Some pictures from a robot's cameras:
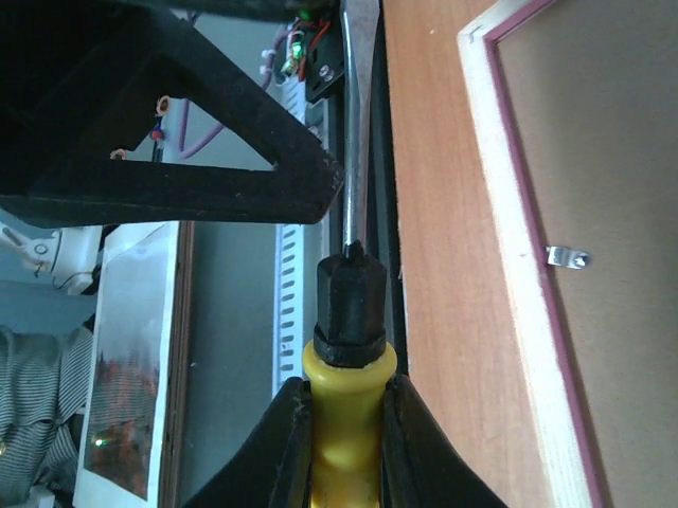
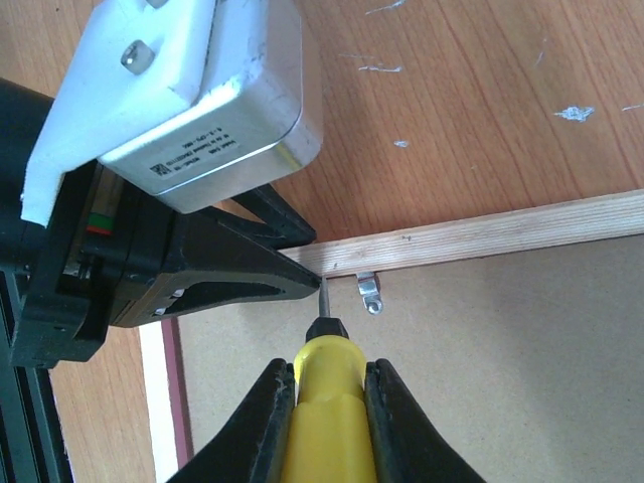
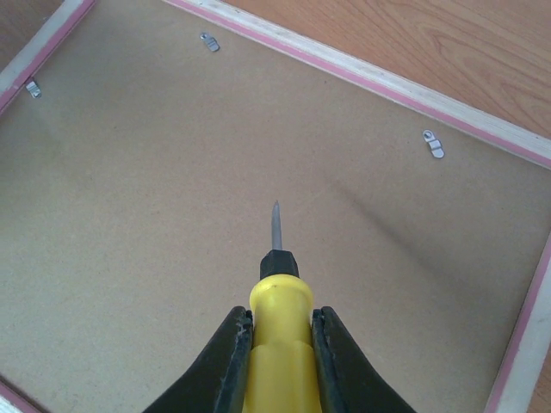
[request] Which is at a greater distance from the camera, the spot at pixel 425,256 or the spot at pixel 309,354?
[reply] the spot at pixel 425,256
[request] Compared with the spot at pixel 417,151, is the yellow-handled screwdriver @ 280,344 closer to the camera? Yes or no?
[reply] yes
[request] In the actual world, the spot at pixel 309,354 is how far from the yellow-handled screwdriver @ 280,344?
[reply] 0.6 cm
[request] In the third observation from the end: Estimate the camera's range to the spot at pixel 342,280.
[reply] 7.3 cm
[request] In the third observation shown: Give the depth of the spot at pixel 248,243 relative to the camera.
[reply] 24.0 cm
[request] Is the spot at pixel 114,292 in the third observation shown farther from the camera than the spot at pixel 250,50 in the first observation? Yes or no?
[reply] no
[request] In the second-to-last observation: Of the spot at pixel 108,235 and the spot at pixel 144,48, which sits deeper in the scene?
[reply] the spot at pixel 108,235
